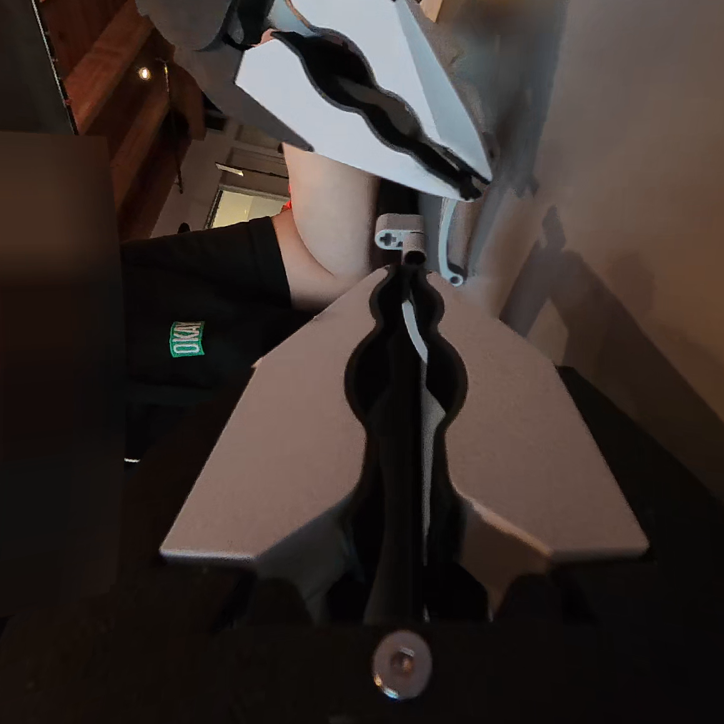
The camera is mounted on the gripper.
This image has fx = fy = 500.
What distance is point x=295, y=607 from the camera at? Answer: Approximately 6.2 centimetres.
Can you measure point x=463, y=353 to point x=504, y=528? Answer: About 3.8 centimetres apart.
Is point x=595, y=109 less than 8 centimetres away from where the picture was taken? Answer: no
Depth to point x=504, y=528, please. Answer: 6.7 centimetres or so.
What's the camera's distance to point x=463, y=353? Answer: About 9.8 centimetres from the camera.
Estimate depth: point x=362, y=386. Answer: The camera is 10.1 centimetres from point x=362, y=386.
